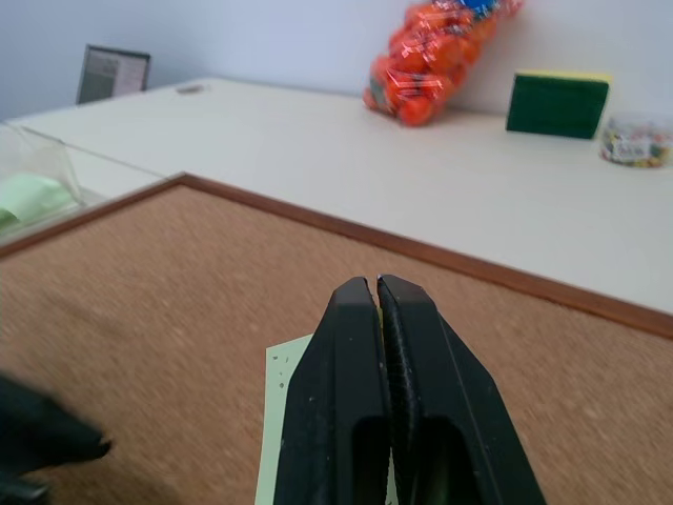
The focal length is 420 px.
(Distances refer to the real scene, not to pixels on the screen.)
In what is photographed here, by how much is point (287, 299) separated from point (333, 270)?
0.116ft

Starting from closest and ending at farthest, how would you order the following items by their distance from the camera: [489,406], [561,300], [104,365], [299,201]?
[489,406] → [104,365] → [561,300] → [299,201]

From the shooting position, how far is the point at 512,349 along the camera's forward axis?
182mm

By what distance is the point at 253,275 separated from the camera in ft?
0.77

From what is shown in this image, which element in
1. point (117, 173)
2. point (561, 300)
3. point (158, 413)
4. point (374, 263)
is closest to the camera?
point (158, 413)

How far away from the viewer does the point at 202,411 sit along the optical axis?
0.16m

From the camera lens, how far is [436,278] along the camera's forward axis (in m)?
0.23

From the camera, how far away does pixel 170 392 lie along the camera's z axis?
0.17 metres

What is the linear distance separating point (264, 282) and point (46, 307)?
115mm

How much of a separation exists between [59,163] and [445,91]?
1.356 feet

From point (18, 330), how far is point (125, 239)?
0.299ft

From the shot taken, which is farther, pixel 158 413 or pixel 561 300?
pixel 561 300

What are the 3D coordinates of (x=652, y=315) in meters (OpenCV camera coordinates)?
(0.153, 0.030, 0.193)

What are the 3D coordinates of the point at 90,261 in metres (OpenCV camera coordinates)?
(-0.150, 0.006, 0.254)

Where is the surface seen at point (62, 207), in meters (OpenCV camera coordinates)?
(-0.226, -0.037, 0.343)

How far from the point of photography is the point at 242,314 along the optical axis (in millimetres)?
208

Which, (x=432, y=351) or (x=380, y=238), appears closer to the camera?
(x=432, y=351)

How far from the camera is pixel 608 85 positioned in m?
0.42

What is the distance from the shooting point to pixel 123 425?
0.15 meters

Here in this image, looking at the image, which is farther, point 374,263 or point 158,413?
point 374,263

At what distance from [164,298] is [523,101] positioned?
438 mm

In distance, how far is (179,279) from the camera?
0.23 metres

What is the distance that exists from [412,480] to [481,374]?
0.065ft
